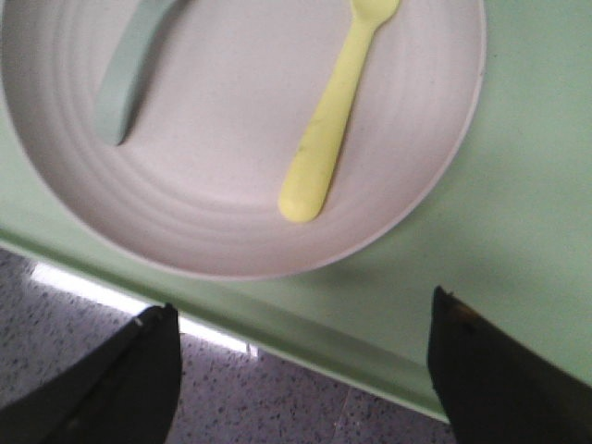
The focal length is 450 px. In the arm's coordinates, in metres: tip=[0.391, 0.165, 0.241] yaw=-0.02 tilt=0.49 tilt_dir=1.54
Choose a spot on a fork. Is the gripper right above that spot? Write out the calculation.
Fork: pixel (305, 189)
Where the gripper would land: (302, 303)
Gap right in the image ≈ 0.003 m
Gap up in the image ≈ 0.057 m
Image right, in the arm's axes = (cos(yaw), sin(yaw)) = (cos(-0.02), sin(-0.02)) = (1.000, -0.020)
Image up, in the arm's axes = (-sin(yaw), cos(yaw)) = (0.020, 1.000)
Move = gap right * image right + gap up * image up = 0.003 * (1.000, -0.020) + 0.057 * (0.020, 1.000) = (0.004, 0.057) m
Goal = tip + move = (0.391, 0.165) + (0.004, 0.057) = (0.395, 0.222) m
Distance to move = sqrt(0.004^2 + 0.057^2) = 0.057 m
Lined up (within 0.02 m)? 0.057 >= 0.02, so no
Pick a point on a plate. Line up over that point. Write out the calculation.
Plate: pixel (183, 196)
Where the gripper would land: (302, 303)
Gap right in the image ≈ -0.059 m
Gap up in the image ≈ 0.056 m
Image right, in the arm's axes = (cos(yaw), sin(yaw)) = (cos(-0.02), sin(-0.02)) = (1.000, -0.020)
Image up, in the arm's axes = (-sin(yaw), cos(yaw)) = (0.020, 1.000)
Move = gap right * image right + gap up * image up = -0.059 * (1.000, -0.020) + 0.056 * (0.020, 1.000) = (-0.058, 0.057) m
Goal = tip + move = (0.391, 0.165) + (-0.058, 0.057) = (0.333, 0.222) m
Distance to move = sqrt((-0.058)^2 + 0.057^2) = 0.081 m
Lined up already (within 0.02 m)? 0.081 >= 0.02, so no
